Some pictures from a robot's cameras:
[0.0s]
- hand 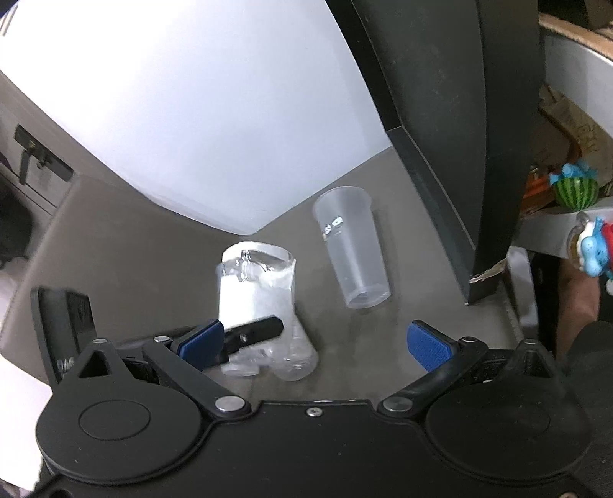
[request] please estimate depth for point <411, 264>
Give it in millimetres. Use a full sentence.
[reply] From where the picture was taken, point <411, 264> is about 350mm away.
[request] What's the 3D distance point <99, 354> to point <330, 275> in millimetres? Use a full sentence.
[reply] The vector from point <99, 354> to point <330, 275> has a length of 397mm.
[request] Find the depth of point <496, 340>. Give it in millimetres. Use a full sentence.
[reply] From the lens, point <496, 340> is about 241mm away.
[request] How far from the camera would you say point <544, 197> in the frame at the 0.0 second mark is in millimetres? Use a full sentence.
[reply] Along the camera's viewing axis, point <544, 197> in the frame at the 0.0 second mark is 195mm out.
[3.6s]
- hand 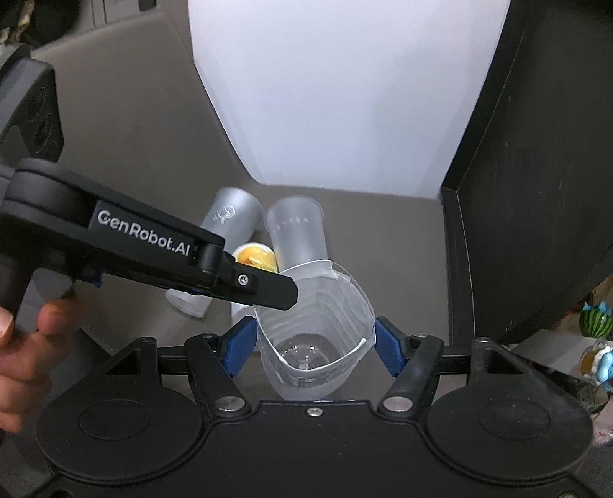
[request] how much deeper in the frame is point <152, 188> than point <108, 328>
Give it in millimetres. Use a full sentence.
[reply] The depth gap between point <108, 328> and the farther point <152, 188> is 92mm.
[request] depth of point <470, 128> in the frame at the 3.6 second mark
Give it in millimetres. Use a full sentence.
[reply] Along the camera's viewing axis, point <470, 128> in the frame at the 3.6 second mark is 366mm out.
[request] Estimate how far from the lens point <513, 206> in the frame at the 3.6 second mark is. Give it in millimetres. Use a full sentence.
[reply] From where the picture was taken, point <513, 206> in the frame at the 3.6 second mark is about 267mm away.
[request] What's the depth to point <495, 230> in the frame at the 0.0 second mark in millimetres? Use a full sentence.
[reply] Looking through the camera, point <495, 230> in the frame at the 0.0 second mark is about 166mm away.
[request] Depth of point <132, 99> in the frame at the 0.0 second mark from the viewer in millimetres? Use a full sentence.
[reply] The z-distance from the camera to point <132, 99> in the frame at the 0.0 second mark is 352mm.
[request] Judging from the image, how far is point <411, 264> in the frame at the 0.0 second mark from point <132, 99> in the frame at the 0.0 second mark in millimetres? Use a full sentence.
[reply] distance from point <411, 264> in the frame at the 0.0 second mark to point <132, 99> in the frame at the 0.0 second mark is roughly 515mm
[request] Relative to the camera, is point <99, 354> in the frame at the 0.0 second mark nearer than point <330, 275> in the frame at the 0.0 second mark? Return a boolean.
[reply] true
